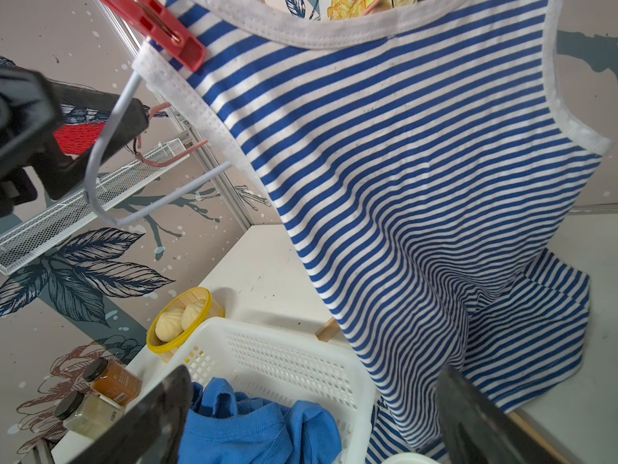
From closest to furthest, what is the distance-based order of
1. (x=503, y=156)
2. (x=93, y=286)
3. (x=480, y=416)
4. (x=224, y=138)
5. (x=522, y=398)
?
1. (x=480, y=416)
2. (x=224, y=138)
3. (x=503, y=156)
4. (x=522, y=398)
5. (x=93, y=286)

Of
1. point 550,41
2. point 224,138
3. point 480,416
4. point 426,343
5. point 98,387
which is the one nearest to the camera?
point 480,416

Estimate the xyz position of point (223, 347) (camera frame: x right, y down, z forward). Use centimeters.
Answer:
(-15.9, 20.0, 48.8)

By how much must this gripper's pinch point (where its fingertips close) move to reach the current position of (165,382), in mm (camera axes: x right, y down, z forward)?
(-47, -5, -12)

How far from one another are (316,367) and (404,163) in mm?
286

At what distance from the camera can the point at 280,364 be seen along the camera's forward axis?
41.4 cm

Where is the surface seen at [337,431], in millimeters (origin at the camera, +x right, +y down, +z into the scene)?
(36, 234, 331)

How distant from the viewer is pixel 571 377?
11.71 inches

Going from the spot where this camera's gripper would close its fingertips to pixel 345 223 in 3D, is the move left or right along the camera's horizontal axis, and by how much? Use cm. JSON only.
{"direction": "right", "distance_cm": 2.5}

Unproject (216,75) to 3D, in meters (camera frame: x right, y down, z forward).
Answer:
(-0.048, -0.077, 0.136)

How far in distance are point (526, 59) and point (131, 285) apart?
902 millimetres

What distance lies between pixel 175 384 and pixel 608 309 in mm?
494

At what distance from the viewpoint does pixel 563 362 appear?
0.307 metres

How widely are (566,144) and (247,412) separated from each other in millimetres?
451

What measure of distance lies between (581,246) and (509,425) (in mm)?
505

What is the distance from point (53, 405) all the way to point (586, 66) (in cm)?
121.1

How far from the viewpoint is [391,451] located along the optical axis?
29.3 centimetres

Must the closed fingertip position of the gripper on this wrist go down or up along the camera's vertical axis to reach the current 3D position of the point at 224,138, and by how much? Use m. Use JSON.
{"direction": "up", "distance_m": 0.099}

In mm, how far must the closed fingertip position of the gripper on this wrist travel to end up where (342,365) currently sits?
262

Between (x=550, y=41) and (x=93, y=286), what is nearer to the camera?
(x=550, y=41)

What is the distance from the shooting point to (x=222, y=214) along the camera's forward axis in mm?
967

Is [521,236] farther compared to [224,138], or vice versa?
[521,236]

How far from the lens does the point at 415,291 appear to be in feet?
0.770

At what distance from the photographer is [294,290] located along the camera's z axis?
0.608 meters

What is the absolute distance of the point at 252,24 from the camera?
0.441ft

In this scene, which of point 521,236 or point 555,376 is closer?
point 521,236

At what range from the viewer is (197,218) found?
2.937ft
